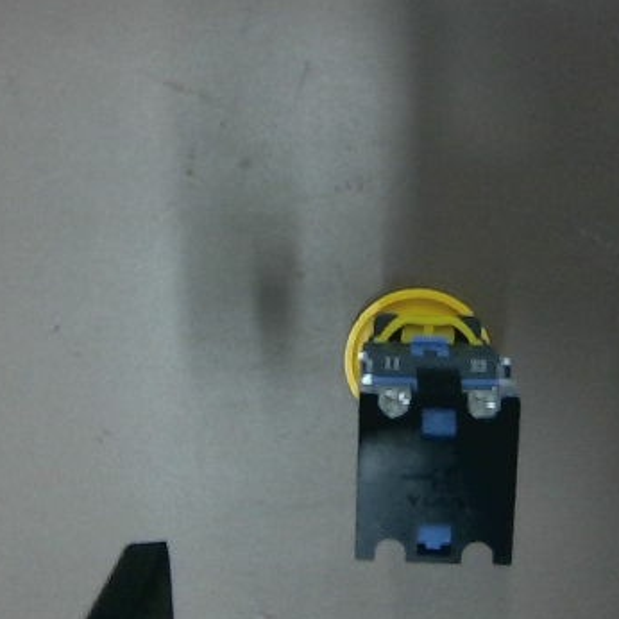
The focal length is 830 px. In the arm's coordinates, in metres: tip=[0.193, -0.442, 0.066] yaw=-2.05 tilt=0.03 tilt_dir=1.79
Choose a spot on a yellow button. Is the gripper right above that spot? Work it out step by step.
Yellow button: at (430, 442)
Where the gripper would land: (418, 555)
Offset right in the image: about 0.003 m
Offset up in the image: about 0.024 m
Image right, in the arm's axes = (cos(yaw), sin(yaw)) = (cos(-2.05), sin(-2.05)) = (-0.461, -0.887)
Image up, in the arm's axes = (-sin(yaw), cos(yaw)) = (0.887, -0.461)
Move = offset right * image right + offset up * image up = 0.003 * (-0.461, -0.887) + 0.024 * (0.887, -0.461) = (0.020, -0.014) m
Target = tip + move = (0.193, -0.442) + (0.020, -0.014) = (0.213, -0.456) m
Distance to move = sqrt(0.020^2 + (-0.014)^2) = 0.024 m
Lined up (within 0.02 m)? 0.024 >= 0.02, so no
